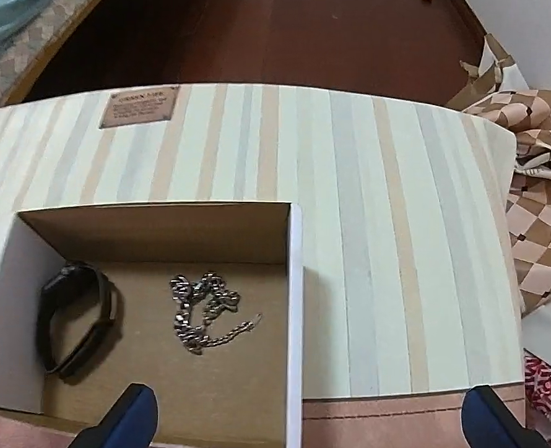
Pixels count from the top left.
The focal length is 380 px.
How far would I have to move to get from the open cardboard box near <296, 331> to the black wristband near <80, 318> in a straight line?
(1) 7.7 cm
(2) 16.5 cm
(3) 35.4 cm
(2) 16.5 cm
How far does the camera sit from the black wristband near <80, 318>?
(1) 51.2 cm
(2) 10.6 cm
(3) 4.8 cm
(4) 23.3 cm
(4) 23.3 cm
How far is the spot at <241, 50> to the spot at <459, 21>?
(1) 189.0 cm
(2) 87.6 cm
(2) 87.6 cm
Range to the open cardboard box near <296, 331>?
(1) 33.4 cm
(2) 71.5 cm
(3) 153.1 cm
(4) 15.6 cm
(4) 15.6 cm
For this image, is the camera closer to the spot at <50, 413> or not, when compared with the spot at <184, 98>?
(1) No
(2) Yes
(2) Yes
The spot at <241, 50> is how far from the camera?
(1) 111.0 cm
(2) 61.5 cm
(1) 111.0 cm
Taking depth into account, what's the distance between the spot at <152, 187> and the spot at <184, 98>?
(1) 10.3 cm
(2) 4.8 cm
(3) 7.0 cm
(1) 10.3 cm
